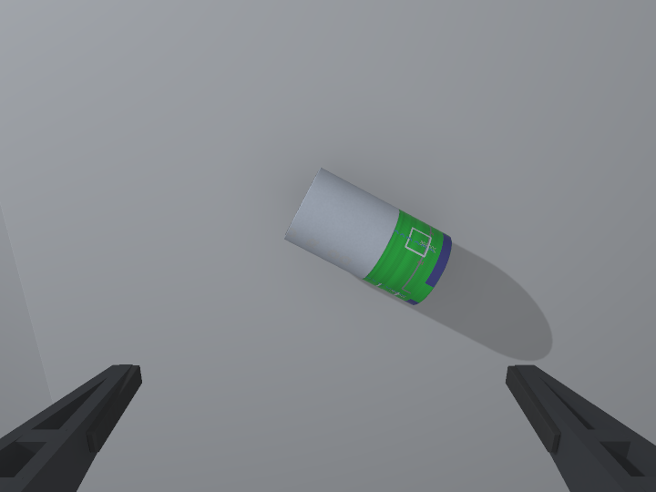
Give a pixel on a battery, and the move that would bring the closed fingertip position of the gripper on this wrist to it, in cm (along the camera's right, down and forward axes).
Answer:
[370, 238], offset (1.7, -3.1, 7.2)

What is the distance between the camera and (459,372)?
0.746 feet

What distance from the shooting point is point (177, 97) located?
194 millimetres

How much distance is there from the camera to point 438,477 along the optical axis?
0.25 meters

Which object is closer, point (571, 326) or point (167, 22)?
point (167, 22)

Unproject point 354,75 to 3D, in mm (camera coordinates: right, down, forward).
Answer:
(11, -69, 185)

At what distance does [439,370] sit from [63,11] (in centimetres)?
23.1

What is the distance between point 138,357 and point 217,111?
136 millimetres

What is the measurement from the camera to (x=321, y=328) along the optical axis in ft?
0.74

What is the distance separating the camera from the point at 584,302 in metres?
0.21

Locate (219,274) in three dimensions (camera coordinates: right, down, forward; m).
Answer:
(-0.053, 0.014, 0.220)

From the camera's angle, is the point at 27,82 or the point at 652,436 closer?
the point at 27,82

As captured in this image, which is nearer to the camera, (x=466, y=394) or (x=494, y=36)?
(x=494, y=36)

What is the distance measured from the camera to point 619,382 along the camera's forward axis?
0.22 m

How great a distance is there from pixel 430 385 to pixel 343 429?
5.3cm

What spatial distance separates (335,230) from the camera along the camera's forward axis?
0.17 m

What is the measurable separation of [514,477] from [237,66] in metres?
0.25

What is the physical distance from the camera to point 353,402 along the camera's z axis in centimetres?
23.9
